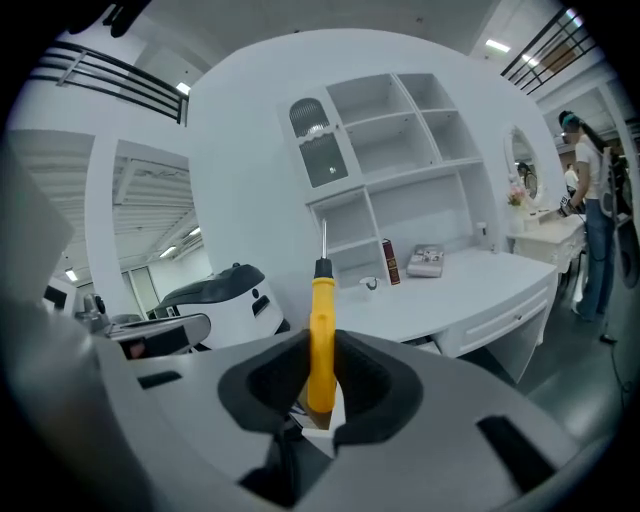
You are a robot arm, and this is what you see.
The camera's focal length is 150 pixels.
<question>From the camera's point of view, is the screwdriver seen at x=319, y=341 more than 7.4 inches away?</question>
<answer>No</answer>
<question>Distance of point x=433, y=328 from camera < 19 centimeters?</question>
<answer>No</answer>
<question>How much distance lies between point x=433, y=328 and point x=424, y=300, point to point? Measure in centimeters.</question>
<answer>16.8 centimeters</answer>
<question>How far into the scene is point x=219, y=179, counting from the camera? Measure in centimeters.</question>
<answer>109.7 centimeters</answer>
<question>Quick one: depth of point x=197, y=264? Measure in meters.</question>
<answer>3.784 meters</answer>
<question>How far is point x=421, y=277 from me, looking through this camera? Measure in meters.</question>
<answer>0.681 meters</answer>
